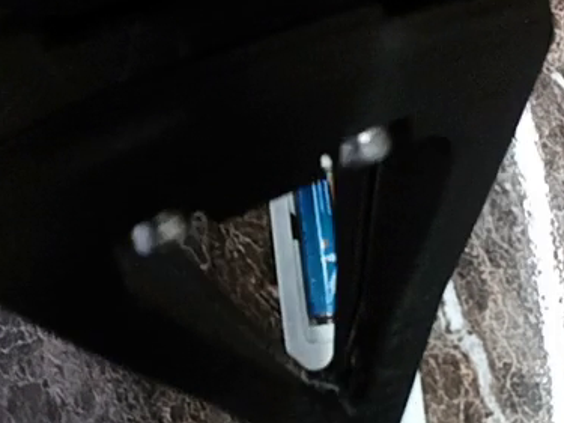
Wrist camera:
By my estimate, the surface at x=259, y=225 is 6.7 in from the camera.
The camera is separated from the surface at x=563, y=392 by 5.3 in.
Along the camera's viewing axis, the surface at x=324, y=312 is 5.5 in out.
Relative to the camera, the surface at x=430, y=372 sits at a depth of 5.8 in.
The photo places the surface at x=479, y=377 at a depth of 5.6 in.
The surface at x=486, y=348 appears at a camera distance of 5.7 in.
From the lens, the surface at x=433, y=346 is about 5.9 in away.
